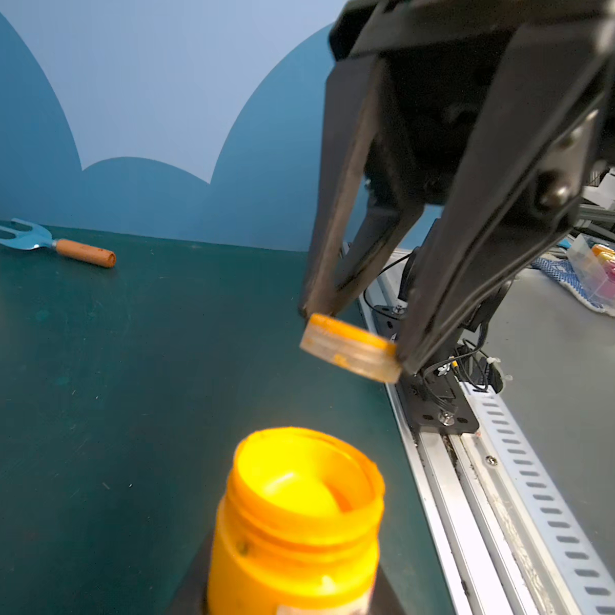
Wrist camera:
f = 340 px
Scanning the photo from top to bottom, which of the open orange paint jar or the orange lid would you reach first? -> the orange lid
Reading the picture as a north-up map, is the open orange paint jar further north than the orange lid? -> no
